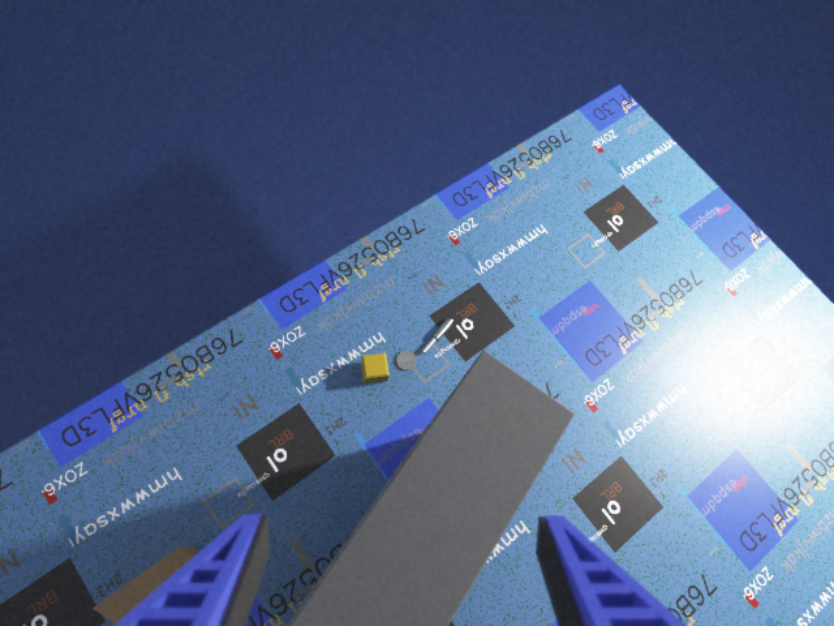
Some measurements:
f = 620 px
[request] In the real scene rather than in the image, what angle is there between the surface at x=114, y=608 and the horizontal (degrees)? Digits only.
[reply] 60
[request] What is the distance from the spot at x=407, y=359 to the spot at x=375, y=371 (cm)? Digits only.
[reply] 4
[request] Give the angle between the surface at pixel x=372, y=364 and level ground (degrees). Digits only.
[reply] 1
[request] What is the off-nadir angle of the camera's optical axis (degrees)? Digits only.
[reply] 23
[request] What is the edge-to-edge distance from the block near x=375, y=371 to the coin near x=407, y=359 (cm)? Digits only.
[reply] 1
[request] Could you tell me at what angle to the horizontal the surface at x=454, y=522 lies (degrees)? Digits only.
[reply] 0
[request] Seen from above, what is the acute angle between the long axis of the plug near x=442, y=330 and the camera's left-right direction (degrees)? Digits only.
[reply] 51
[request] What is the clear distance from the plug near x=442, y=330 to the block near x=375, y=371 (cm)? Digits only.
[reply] 4
